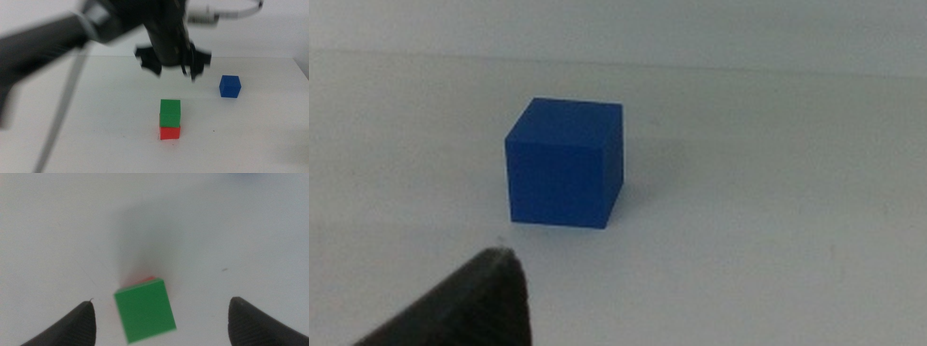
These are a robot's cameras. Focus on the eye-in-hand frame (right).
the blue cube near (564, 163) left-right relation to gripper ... left
